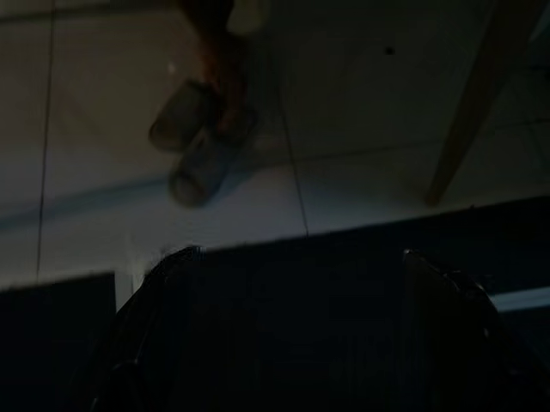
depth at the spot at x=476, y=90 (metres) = 0.449
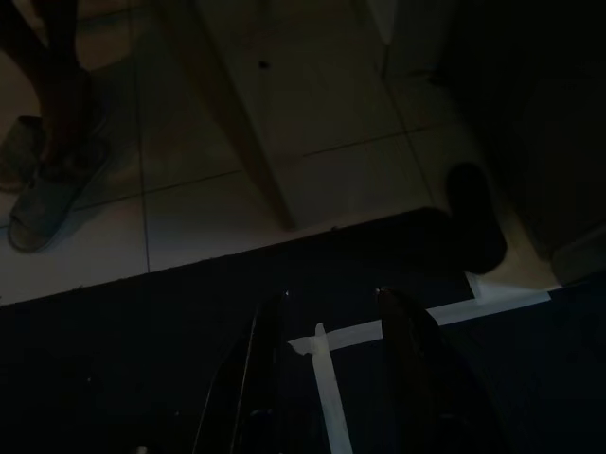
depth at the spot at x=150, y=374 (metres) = 0.601
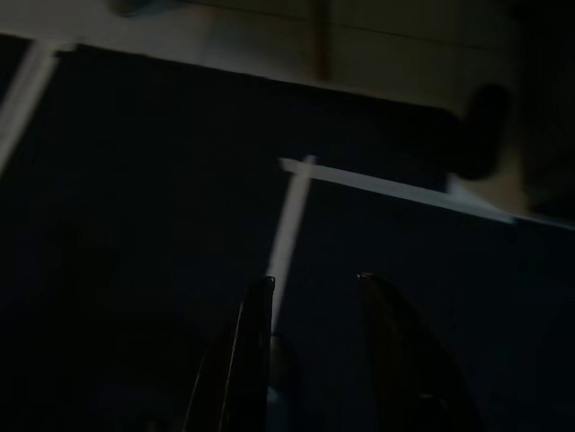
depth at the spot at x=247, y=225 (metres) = 0.628
